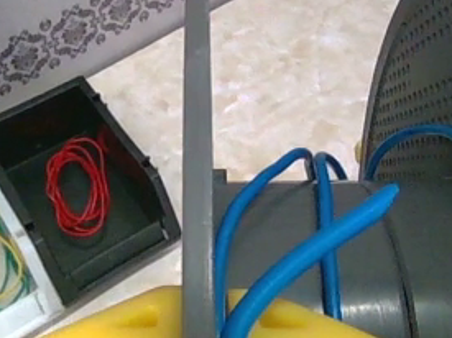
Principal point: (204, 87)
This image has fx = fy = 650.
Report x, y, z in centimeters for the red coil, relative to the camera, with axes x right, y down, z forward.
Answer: (-12.9, 6.6, 66.1)
